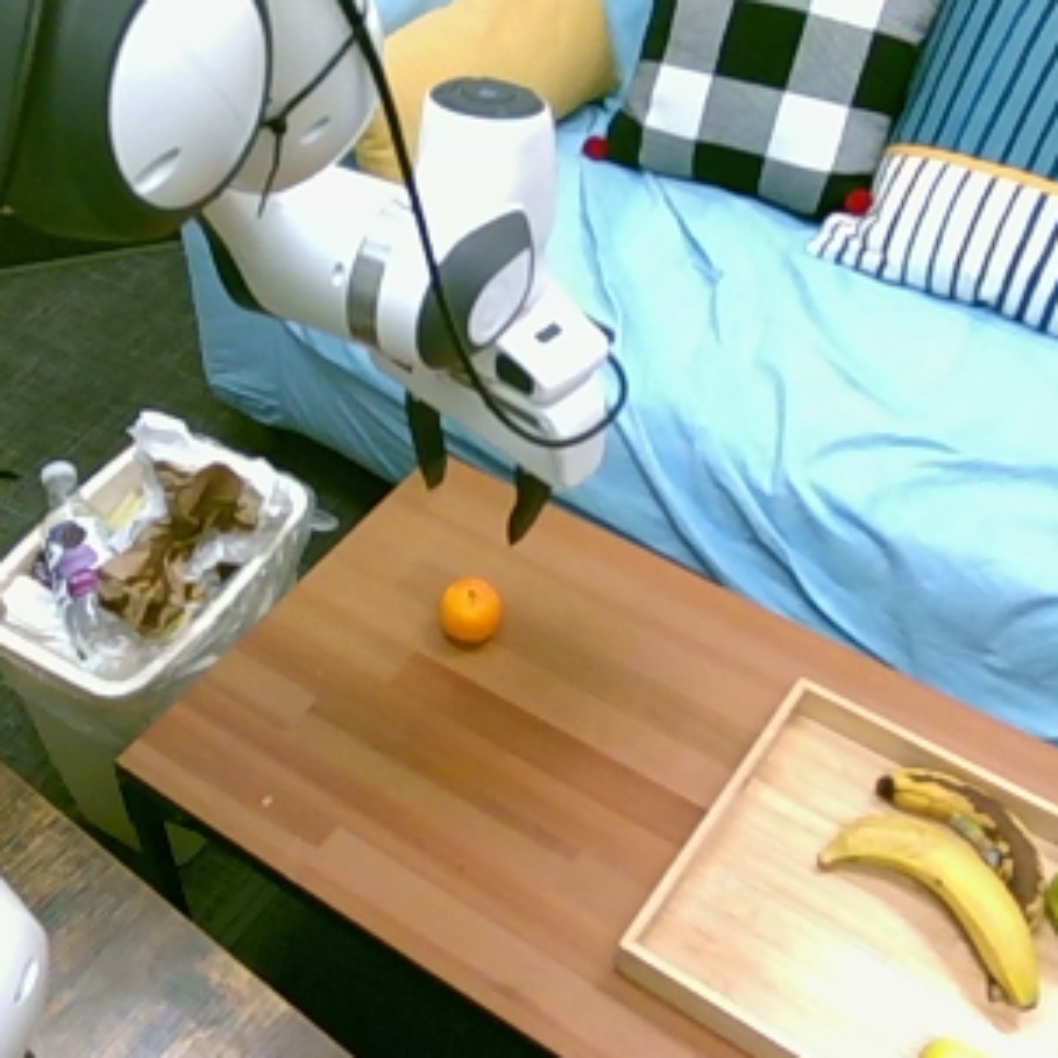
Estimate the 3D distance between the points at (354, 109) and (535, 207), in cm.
28.4
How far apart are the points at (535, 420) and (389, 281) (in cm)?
19.3
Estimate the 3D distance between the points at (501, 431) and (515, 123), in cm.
23.4
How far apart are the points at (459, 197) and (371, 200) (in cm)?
5.2
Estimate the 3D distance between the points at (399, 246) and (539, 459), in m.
0.223
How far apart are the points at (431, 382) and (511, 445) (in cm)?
7.9
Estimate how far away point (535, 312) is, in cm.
90.5
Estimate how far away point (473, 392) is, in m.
0.973
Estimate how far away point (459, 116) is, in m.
0.804
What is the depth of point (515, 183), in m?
0.812
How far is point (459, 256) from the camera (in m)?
0.781
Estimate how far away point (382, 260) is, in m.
0.788
